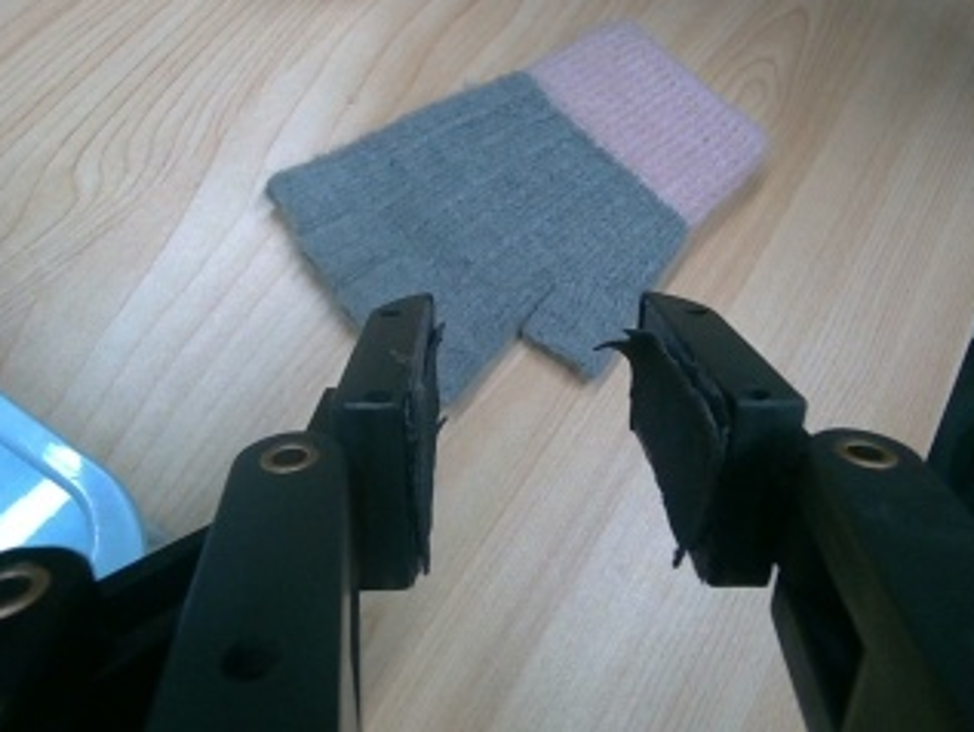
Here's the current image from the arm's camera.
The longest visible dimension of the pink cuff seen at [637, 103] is 8.6 centimeters.
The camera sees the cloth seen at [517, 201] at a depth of 23.2 centimeters.
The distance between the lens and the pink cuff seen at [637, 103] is 25.8 centimeters.
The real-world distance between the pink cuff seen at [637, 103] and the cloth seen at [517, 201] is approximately 7.0 centimeters.
